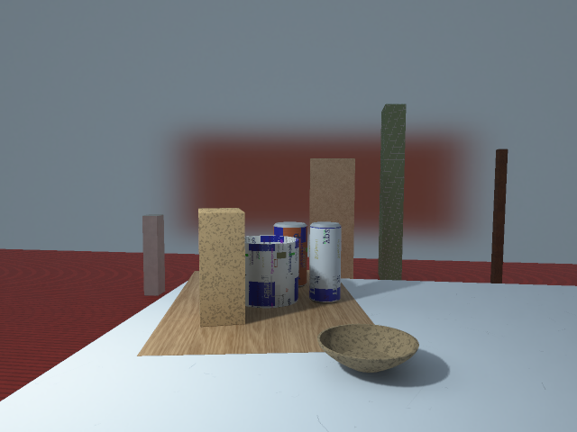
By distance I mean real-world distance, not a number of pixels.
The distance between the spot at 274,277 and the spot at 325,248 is 0.097 m.
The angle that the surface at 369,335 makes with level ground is 43 deg.
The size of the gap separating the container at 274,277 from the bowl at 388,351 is 0.193 m.
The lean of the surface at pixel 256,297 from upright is 1 deg.
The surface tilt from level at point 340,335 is 45 deg.
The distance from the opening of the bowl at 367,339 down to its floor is 0.022 m.
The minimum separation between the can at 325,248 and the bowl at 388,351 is 0.189 m.
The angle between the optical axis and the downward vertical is 85 deg.
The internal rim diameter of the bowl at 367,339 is 0.107 m.
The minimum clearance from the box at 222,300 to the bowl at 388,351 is 0.149 m.
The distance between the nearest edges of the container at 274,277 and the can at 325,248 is 0.019 m.
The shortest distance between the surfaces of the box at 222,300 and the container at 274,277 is 0.010 m.
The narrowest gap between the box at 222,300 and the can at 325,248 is 0.122 m.
